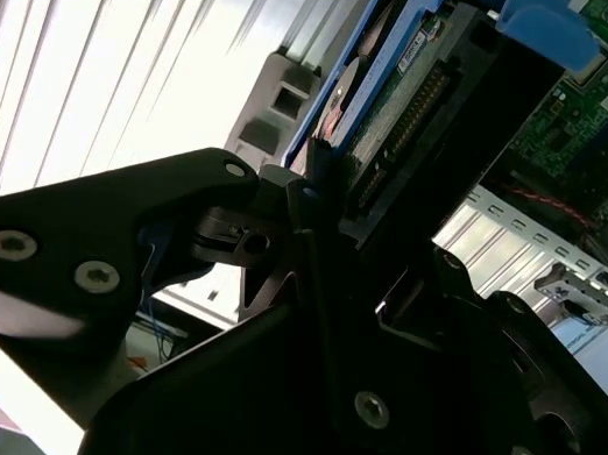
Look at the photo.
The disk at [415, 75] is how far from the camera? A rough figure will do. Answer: 120 millimetres
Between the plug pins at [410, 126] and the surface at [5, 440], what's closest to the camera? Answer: The plug pins at [410, 126]
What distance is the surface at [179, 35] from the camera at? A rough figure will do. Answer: 436 millimetres
